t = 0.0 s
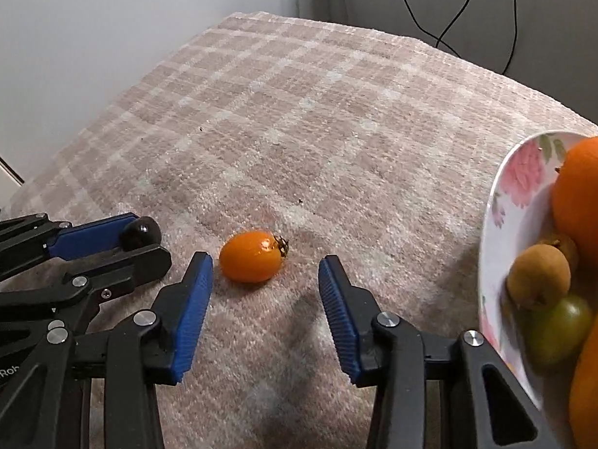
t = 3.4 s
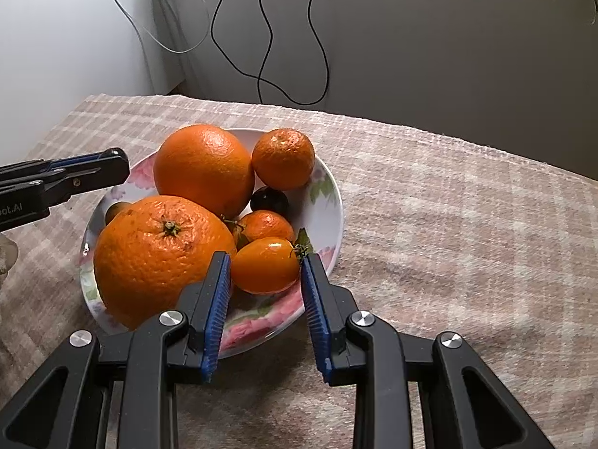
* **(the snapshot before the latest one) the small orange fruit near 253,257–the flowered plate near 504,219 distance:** 111 mm
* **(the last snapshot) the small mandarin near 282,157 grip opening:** 38 mm
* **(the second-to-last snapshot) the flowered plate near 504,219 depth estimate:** 94 mm
